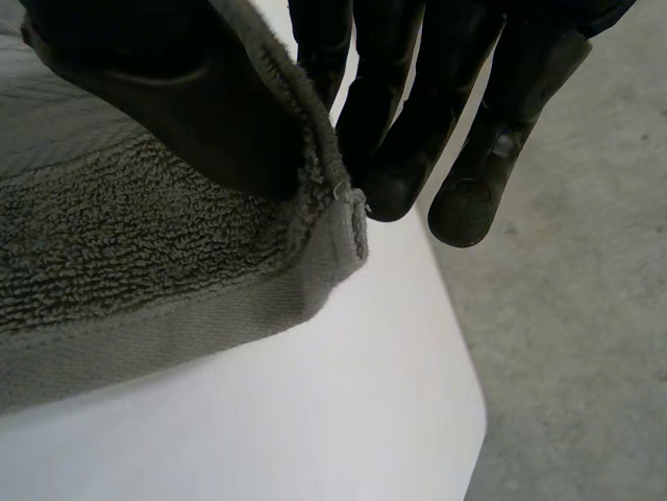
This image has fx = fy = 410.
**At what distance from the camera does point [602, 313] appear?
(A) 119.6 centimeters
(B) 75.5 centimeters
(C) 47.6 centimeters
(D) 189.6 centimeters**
C

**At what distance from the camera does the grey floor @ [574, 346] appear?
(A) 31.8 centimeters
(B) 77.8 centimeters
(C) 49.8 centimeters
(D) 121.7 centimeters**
C

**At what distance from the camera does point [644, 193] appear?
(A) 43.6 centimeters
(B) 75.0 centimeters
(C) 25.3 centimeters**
A

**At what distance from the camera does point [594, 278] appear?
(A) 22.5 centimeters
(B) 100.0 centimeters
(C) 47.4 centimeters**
C

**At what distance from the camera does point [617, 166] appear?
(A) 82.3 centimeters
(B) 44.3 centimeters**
B

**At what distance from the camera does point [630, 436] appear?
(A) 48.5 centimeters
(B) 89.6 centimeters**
A

